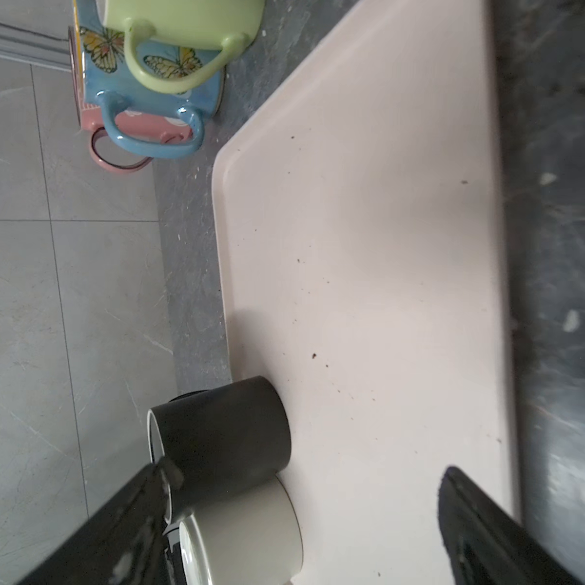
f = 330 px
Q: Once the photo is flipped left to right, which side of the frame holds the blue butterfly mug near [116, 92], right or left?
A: right
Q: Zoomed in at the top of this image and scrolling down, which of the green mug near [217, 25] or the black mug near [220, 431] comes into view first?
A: the green mug
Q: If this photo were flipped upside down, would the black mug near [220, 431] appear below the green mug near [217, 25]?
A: no
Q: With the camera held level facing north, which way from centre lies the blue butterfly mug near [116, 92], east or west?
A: west
